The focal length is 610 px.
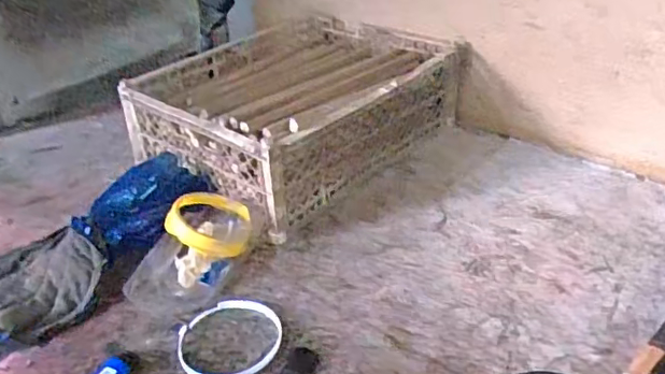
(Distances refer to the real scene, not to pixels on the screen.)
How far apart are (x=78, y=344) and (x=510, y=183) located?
56.5 centimetres

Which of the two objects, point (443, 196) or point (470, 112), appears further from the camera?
point (470, 112)

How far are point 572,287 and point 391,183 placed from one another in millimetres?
279

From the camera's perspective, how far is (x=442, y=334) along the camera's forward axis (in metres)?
0.606

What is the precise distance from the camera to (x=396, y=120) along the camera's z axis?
0.839 meters

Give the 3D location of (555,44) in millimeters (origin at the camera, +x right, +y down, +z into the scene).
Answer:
(309, -197, 838)

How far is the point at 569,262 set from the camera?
2.271 ft

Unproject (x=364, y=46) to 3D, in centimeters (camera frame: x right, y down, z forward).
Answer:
(5.4, -24.0, 103.6)

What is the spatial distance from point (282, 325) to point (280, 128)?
233 mm

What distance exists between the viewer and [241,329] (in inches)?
24.39

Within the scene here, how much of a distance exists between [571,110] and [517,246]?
25.5cm

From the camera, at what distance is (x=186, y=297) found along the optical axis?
654mm

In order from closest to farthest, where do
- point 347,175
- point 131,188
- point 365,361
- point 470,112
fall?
point 365,361 < point 131,188 < point 347,175 < point 470,112

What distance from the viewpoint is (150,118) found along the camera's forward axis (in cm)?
83.4

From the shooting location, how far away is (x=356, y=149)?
80.6 centimetres

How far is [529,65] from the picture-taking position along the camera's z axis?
872 millimetres

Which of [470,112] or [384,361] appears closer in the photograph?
[384,361]

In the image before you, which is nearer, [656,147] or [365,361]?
[365,361]

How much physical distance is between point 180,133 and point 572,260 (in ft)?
1.687

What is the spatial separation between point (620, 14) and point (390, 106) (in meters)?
0.313

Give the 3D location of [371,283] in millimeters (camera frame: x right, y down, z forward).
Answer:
(43, 106, 671)

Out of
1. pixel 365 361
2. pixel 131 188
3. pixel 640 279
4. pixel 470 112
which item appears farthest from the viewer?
pixel 470 112

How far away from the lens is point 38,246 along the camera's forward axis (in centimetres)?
72.4
